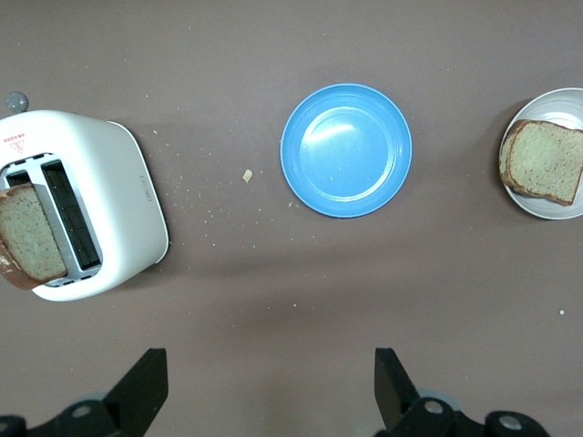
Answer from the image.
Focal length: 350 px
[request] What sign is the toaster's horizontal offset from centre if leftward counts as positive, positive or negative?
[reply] Positive
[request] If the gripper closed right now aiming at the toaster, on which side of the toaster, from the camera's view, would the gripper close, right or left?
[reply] Right
